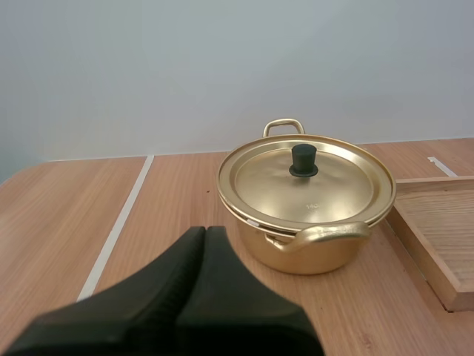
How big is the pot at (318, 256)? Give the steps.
Physical span ≈ 16.7 cm
Opposite edges: (237, 148), (363, 244)
Apparent span = √((363 - 237)² + (244 - 148)²) = 158 px
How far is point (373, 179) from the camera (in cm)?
28.1
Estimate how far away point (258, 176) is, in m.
0.29
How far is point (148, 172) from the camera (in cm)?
45.8
